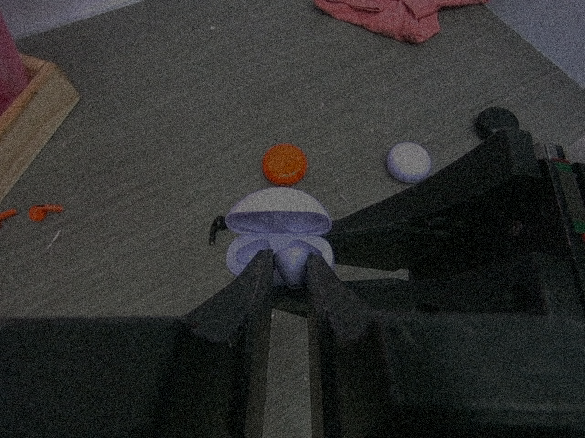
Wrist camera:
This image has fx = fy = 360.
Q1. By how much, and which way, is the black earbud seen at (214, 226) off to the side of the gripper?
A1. 79 mm to the left

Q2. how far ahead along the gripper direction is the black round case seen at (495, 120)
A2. around 284 mm

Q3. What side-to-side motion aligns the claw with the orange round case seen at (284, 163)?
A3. 8 mm to the left

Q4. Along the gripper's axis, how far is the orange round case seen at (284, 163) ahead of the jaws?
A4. around 215 mm

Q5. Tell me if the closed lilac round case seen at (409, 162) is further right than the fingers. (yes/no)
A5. yes

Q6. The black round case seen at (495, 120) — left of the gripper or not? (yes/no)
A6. no

